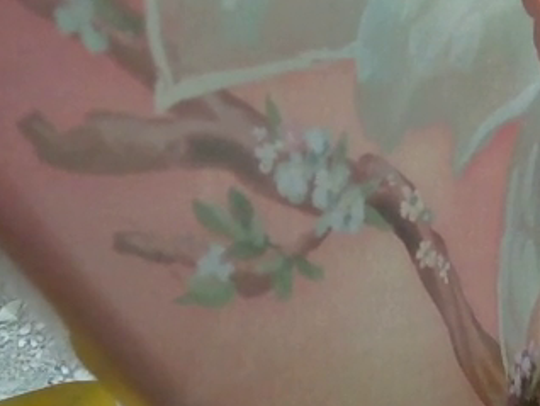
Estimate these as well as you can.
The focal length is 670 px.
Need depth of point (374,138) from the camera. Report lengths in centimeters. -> approx. 5.8 centimeters
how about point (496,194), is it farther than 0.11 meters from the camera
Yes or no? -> no
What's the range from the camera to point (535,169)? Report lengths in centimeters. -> approx. 7.0 centimeters
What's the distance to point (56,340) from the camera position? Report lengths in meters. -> approx. 0.127 meters
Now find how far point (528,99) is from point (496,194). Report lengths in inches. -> approx. 0.4 inches
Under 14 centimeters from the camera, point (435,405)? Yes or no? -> yes
